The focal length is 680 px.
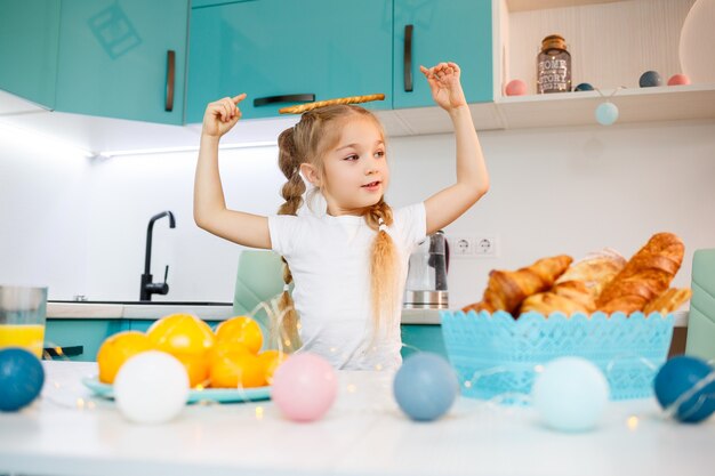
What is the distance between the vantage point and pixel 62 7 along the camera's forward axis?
2256mm

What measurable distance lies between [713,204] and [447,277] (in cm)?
85

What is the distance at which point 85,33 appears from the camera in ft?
7.47

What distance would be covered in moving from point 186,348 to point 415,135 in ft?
6.23

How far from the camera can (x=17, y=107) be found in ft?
7.32

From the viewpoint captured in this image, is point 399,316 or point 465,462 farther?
point 399,316

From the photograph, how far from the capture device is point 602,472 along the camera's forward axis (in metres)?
0.37

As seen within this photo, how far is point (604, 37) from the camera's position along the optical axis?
227 centimetres

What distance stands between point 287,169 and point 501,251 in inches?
36.3

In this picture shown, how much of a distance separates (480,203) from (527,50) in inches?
21.6

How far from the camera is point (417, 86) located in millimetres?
2092

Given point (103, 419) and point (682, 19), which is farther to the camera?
point (682, 19)

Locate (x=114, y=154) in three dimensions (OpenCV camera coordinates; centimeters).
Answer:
(-100, -34, 282)

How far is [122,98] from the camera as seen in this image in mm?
2279

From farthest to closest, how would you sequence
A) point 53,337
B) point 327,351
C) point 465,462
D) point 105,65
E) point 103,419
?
point 105,65 > point 53,337 > point 327,351 > point 103,419 > point 465,462

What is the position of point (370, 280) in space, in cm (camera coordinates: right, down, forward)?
(3, 8, 135)

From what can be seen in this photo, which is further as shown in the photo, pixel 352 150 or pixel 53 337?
pixel 53 337

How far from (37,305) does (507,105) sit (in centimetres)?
159

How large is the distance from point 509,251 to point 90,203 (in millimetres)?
1701

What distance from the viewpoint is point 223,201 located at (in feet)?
4.70

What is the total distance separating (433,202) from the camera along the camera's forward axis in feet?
4.77

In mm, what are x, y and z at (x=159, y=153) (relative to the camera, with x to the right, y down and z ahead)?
(-797, -340, 2750)

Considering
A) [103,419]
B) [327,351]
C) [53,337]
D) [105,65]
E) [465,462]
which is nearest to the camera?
[465,462]
